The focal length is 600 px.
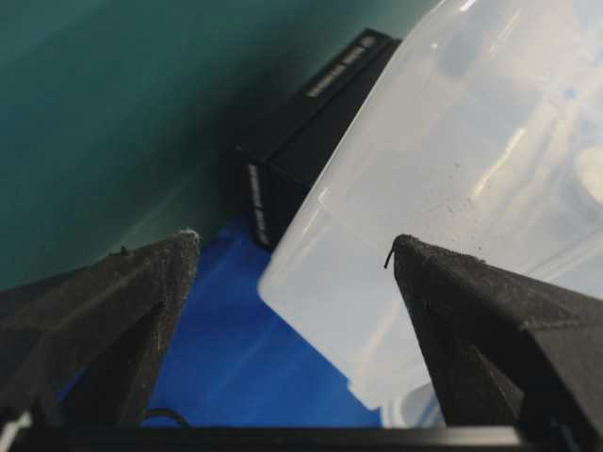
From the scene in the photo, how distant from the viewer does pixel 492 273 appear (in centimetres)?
12.2

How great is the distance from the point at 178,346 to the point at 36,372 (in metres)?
0.249

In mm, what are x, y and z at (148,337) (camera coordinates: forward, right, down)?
(136, -32, 26)

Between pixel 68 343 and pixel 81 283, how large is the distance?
23 millimetres

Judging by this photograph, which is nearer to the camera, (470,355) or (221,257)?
(470,355)

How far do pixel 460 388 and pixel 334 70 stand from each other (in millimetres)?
227

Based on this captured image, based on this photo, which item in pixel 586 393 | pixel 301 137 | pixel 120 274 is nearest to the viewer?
pixel 586 393

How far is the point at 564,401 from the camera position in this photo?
0.086 metres

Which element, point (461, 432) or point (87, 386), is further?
point (87, 386)

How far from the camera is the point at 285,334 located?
0.349 meters

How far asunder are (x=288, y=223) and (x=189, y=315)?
3.13 inches

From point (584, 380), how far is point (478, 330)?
0.024 meters

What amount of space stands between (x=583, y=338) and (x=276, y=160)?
0.209 m

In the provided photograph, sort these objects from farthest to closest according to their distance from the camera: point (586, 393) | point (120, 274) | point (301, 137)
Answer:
1. point (301, 137)
2. point (120, 274)
3. point (586, 393)

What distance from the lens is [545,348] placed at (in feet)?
0.289

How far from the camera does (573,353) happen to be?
0.088 m

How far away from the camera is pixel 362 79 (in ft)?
1.053

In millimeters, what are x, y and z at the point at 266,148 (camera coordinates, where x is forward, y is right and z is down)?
(290, -12, -36)

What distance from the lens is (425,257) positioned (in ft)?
0.454

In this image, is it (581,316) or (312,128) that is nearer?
(581,316)

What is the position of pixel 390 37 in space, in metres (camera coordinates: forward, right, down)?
(0.341, 0.057, -0.106)

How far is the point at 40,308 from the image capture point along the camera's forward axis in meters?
0.099

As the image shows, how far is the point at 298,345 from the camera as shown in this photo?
0.348 metres
